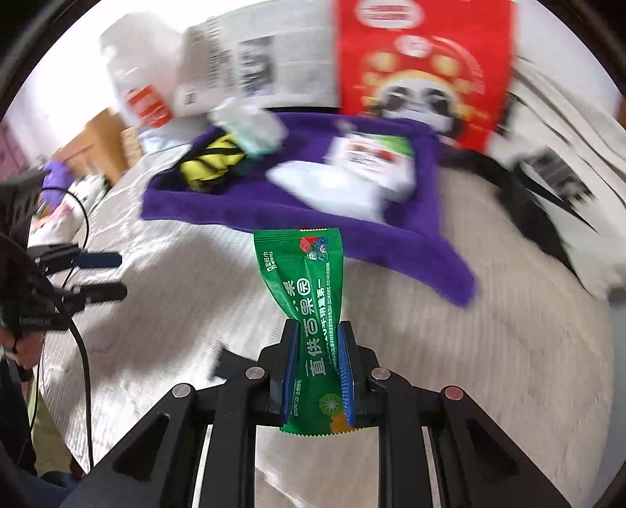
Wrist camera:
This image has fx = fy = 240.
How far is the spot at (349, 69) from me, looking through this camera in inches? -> Close to 9.6 inches.
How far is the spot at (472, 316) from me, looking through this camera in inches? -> Close to 6.5 inches.
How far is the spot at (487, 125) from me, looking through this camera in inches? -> Close to 8.8 inches.
